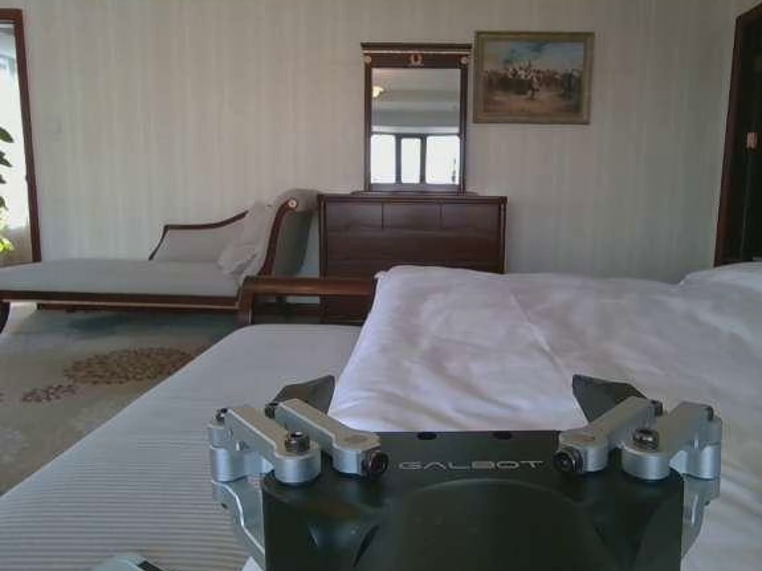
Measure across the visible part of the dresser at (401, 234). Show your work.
True span: about 113.7 cm
Endpoints: (320, 234), (504, 234)
Apparent span = 504 - 320 = 184 px
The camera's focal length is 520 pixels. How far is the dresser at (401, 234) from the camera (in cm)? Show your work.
Depth = focal length * true span / apparent span = 520 * 113.7 / 184 = 321.3 cm
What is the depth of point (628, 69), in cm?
355.8
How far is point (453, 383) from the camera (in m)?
0.70
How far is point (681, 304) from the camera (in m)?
1.24
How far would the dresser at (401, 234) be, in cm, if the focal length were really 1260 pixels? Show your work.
Depth = focal length * true span / apparent span = 1260 * 113.7 / 184 = 778.6 cm
